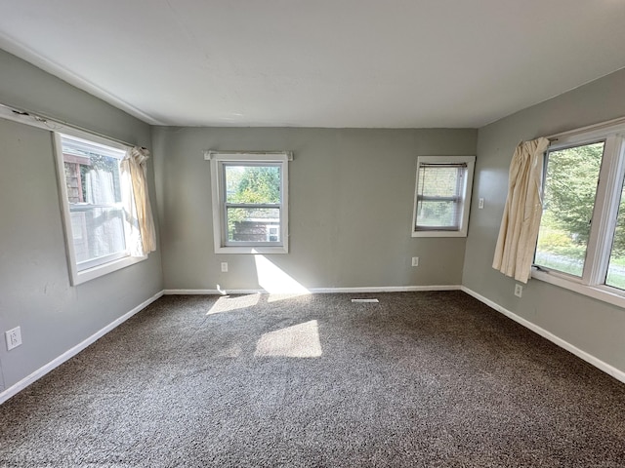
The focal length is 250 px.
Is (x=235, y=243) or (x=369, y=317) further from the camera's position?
(x=235, y=243)

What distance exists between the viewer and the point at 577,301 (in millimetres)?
2088

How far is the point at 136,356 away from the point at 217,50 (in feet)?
7.86

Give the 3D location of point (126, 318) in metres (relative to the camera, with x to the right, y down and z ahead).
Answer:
(-2.00, 0.91, 2.66)

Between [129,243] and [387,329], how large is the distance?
293cm

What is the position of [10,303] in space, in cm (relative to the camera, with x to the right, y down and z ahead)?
(-196, 45, 161)

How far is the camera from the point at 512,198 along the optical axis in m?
2.59

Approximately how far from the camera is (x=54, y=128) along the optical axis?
1.84 metres

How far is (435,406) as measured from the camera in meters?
1.57

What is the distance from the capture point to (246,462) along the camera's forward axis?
1.22 m

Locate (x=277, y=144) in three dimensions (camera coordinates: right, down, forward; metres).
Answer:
(-0.45, -1.15, 3.19)

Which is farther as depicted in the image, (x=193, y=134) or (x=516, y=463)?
(x=193, y=134)

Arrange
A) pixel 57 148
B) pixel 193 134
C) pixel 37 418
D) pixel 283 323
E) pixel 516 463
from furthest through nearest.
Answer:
1. pixel 193 134
2. pixel 283 323
3. pixel 57 148
4. pixel 37 418
5. pixel 516 463

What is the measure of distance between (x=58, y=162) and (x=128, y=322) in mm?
1648

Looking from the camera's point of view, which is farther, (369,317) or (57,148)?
(369,317)

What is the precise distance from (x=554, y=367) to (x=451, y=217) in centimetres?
200

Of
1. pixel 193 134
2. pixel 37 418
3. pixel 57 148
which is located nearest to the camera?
pixel 37 418

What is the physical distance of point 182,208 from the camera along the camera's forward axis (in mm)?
3238

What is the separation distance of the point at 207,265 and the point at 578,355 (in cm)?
391

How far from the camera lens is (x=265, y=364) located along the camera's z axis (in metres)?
1.97

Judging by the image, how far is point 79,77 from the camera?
1890mm

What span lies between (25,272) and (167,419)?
4.61ft

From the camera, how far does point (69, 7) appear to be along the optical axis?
119cm
